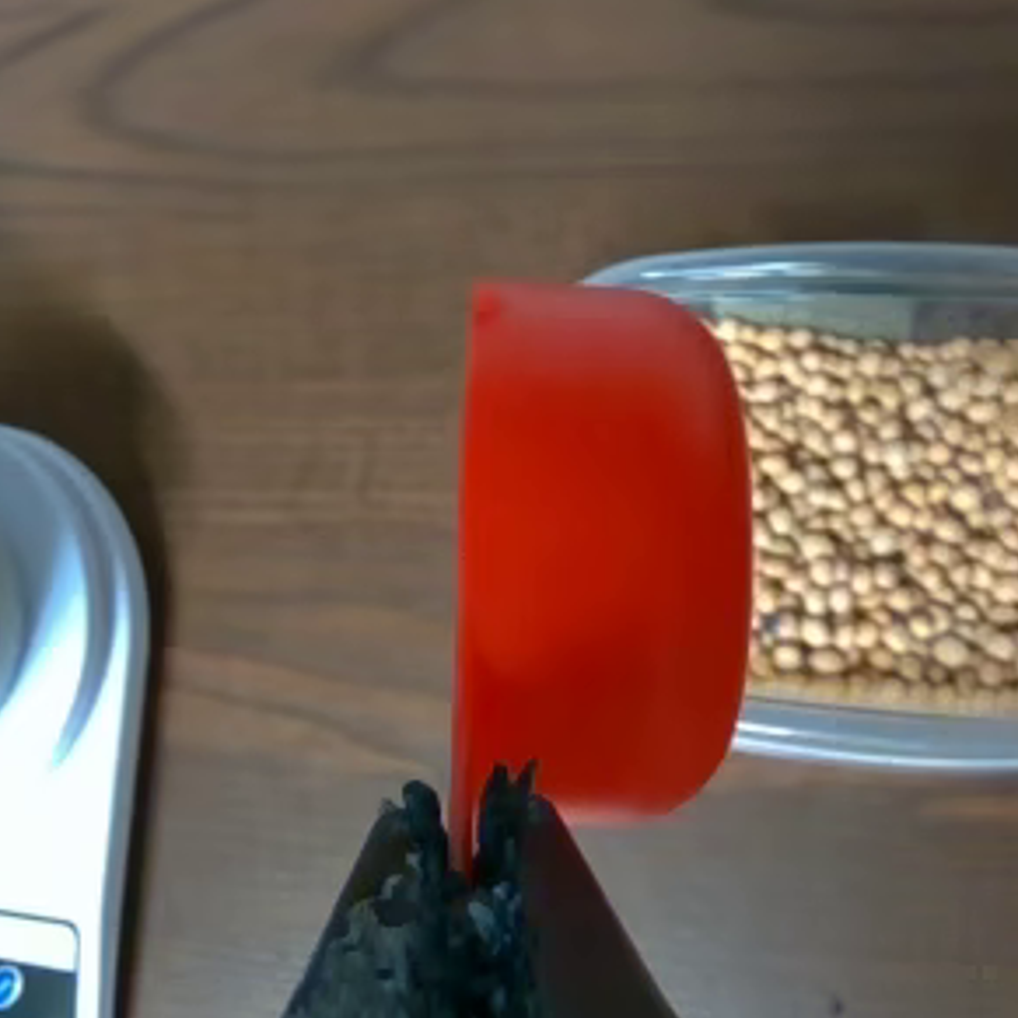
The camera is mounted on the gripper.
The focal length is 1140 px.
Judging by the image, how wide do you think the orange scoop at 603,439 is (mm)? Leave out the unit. 29
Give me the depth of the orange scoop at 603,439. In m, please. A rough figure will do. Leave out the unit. 0.11
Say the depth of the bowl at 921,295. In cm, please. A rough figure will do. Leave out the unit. 27
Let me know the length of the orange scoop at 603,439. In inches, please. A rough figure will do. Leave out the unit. 2
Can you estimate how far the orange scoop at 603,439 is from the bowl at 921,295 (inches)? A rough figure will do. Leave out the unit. 8
